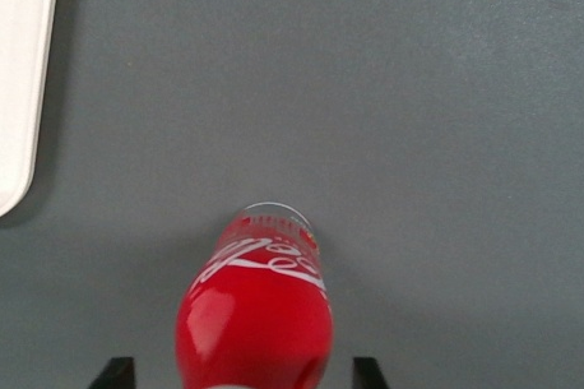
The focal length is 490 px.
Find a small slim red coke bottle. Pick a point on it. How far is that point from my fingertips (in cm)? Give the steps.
Where the fingertips would meet: at (238, 376), depth ≈ 15.5 cm
Small slim red coke bottle: at (255, 328), depth ≈ 13.3 cm
Ahead = object depth - fingertip depth = 13.3 - 15.5 = -2.2 cm
Right of the fingertips ≈ 0.6 cm
Down from the fingertips ≈ -2.0 cm
Straight-line distance = sqrt(ahead^2 + right^2 + down^2) = sqrt((-2.2)^2 + 0.6^2 + (-2.0)^2) = 3.0 cm
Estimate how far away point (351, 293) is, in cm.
27.2
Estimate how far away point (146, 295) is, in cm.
27.4
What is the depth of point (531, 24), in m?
0.246
